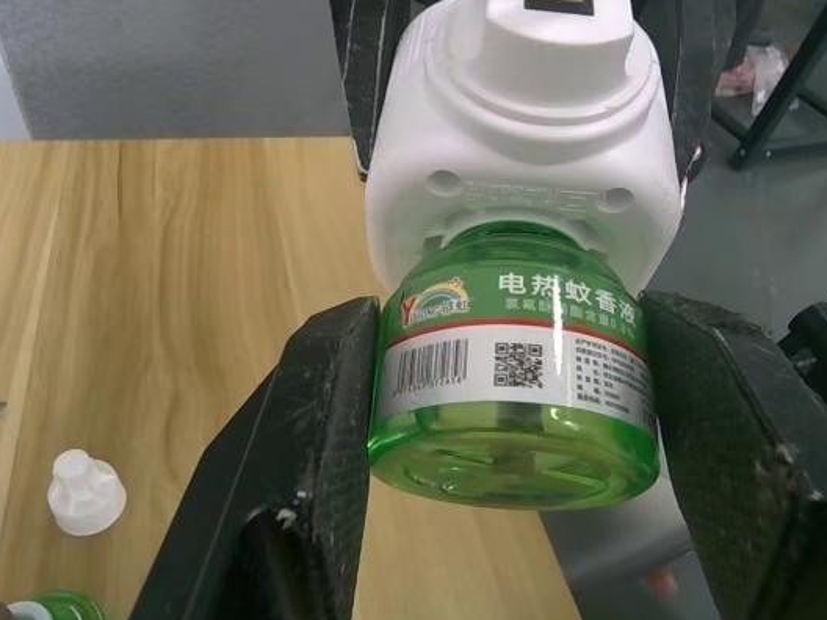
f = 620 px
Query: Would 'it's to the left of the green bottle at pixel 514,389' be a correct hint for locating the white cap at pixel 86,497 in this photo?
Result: yes
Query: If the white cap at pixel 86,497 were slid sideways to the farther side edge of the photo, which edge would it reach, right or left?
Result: right
